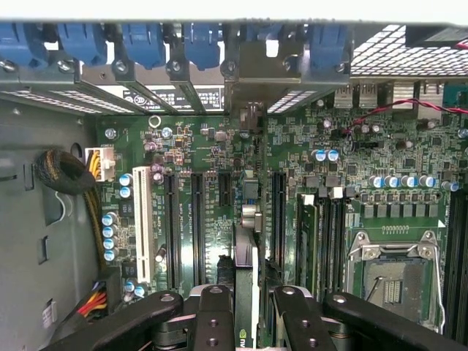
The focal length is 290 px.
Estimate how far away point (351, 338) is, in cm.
9.2
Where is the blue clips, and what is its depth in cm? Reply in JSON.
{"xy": [202, 41], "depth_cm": 9.3}
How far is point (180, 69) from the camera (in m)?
0.106
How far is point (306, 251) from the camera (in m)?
0.226
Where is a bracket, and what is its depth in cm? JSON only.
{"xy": [260, 73], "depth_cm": 10.8}
